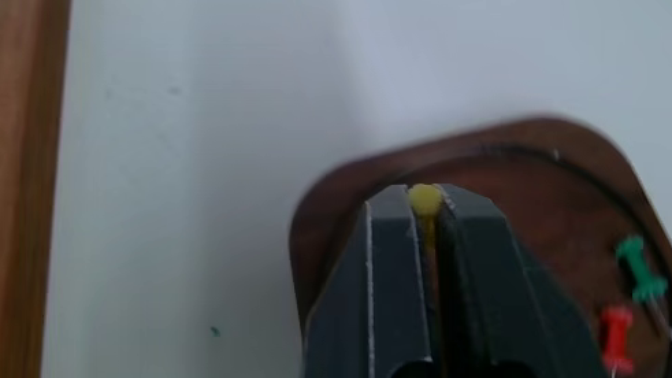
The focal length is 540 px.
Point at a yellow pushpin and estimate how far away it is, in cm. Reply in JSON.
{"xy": [423, 197], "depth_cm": 9.1}
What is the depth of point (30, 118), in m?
0.177
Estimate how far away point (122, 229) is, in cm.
16.6
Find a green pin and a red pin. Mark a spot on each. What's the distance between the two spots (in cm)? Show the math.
Green pin: at (637, 265), depth ≈ 13.8 cm
Red pin: at (615, 338), depth ≈ 13.0 cm
Gap in the image plane ≈ 1.9 cm
Depth gap = 13.8 - 13.0 = 0.8 cm
Total distance = √(gap in the image plane² + depth gap²) = √(1.9² + 0.8²) = 2.1 cm
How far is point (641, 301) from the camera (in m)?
0.135
